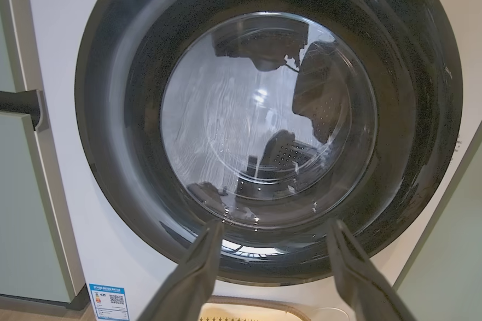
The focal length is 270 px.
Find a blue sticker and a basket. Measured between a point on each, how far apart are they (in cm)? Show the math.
Blue sticker: pixel (107, 295), depth ≈ 51.4 cm
Basket: pixel (265, 318), depth ≈ 52.9 cm
Difference across the image ≈ 31.1 cm
Depth difference = 52.9 − 51.4 = 1.5 cm
Total distance = √(difference across the image² + depth difference²) = √(31.1² + 1.5²) = 31.1 cm
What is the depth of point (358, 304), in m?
0.07
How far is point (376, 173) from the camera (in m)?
0.37
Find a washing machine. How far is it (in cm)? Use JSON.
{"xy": [269, 115], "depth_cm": 36.9}
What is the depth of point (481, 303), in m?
0.57
